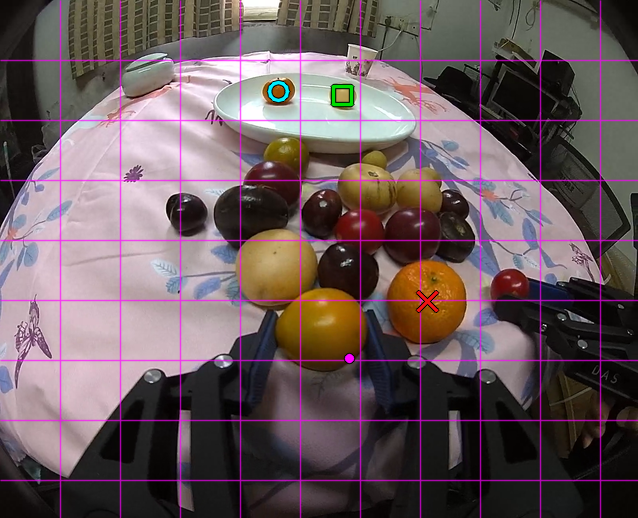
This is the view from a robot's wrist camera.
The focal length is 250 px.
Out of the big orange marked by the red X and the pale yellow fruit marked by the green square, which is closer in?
The big orange.
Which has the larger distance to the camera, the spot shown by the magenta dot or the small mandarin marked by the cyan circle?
The small mandarin marked by the cyan circle is the farther one.
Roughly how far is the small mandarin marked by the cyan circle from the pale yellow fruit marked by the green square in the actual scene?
Just about 8.9 cm.
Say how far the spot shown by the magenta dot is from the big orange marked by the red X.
Best guess: 4.7 cm.
